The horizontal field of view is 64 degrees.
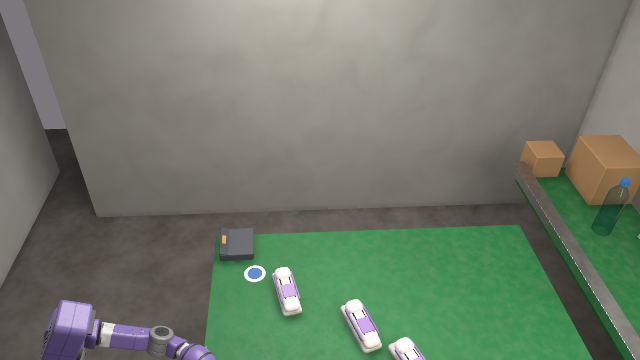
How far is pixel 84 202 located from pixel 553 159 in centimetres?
354.3

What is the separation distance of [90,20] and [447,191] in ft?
9.418

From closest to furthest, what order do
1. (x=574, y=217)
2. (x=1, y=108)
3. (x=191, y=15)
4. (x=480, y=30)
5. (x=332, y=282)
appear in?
(x=332, y=282) → (x=574, y=217) → (x=191, y=15) → (x=480, y=30) → (x=1, y=108)

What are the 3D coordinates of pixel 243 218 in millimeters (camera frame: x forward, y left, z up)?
(4091, 614, -309)

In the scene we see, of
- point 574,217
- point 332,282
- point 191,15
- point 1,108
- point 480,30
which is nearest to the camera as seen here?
point 332,282

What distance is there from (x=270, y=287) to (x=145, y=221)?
1862 mm

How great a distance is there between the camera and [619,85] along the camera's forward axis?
11.206 feet

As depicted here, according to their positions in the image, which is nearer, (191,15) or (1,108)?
(191,15)

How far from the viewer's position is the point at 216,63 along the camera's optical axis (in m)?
3.313

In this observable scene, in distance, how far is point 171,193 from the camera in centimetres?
396.3

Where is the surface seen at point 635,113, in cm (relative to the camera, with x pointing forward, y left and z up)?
(327.0, -202.6, 42.7)

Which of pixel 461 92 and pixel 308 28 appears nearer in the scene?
pixel 308 28

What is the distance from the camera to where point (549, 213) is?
2.823 m

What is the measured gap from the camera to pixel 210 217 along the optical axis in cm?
409.0

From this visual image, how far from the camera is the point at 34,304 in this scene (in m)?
3.394

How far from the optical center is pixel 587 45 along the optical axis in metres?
3.441

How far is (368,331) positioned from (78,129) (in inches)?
98.26

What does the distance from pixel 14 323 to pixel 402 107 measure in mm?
2954

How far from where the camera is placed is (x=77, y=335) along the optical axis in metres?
1.550

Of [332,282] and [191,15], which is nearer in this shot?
[332,282]

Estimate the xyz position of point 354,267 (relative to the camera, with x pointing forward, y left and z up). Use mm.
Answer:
(2691, -182, -462)

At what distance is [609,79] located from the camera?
3.517 m

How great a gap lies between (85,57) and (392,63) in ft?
6.486
